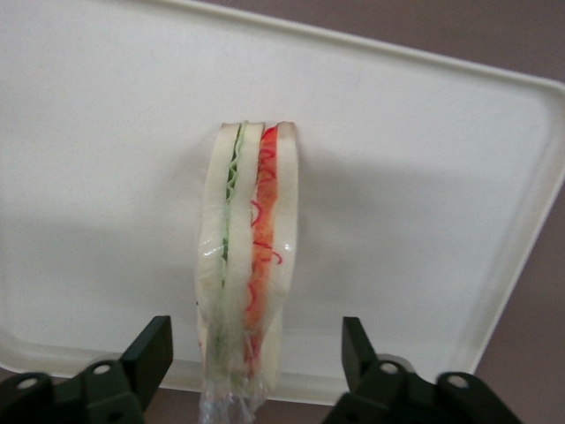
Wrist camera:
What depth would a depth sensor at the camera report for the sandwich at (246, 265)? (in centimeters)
15.3

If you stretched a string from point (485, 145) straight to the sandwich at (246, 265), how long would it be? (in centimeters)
18.0

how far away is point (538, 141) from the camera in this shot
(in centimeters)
22.7

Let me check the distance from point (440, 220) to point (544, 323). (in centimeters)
13.7

